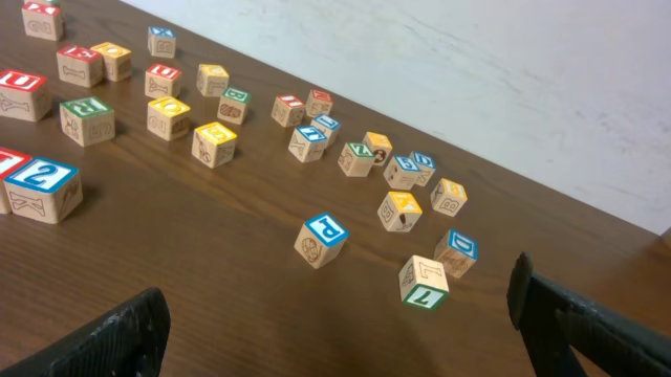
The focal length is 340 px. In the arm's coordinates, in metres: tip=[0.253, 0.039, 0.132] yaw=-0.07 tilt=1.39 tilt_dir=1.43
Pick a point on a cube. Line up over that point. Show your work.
Cube: pixel (423, 281)
Where the gripper would land: below the picture
Error right in the picture ≈ 0.116 m
Error up in the picture ≈ 0.122 m
Picture right, in the arm's axes = (cos(yaw), sin(yaw)) = (cos(-0.07), sin(-0.07)) = (0.998, -0.070)
Picture up, in the arm's axes = (-sin(yaw), cos(yaw)) = (0.070, 0.998)
Move = error right × picture right + error up × picture up = 0.116 × (0.998, -0.070) + 0.122 × (0.070, 0.998) = (0.124, 0.114) m
Goal = tip + move = (0.253, 0.039) + (0.124, 0.114) = (0.377, 0.153) m
Distance to move = √(0.124² + 0.114²) = 0.168 m
Lined up before the move (within 0.02 m)? 0.168 ≥ 0.02, so no
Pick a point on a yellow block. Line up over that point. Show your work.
Yellow block: pixel (215, 132)
Where the gripper would land: below the picture
Error right in the picture ≈ -0.086 m
Error up in the picture ≈ 0.243 m
Picture right, in the arm's axes = (cos(yaw), sin(yaw)) = (cos(-0.07), sin(-0.07)) = (0.998, -0.070)
Picture up, in the arm's axes = (-sin(yaw), cos(yaw)) = (0.070, 0.998)
Move = error right × picture right + error up × picture up = -0.086 × (0.998, -0.070) + 0.243 × (0.070, 0.998) = (-0.069, 0.249) m
Goal = tip + move = (0.253, 0.039) + (-0.069, 0.249) = (0.184, 0.288) m
Distance to move = √((-0.069)² + 0.249²) = 0.258 m
Lined up before the move (within 0.02 m)? 0.258 ≥ 0.02, so no
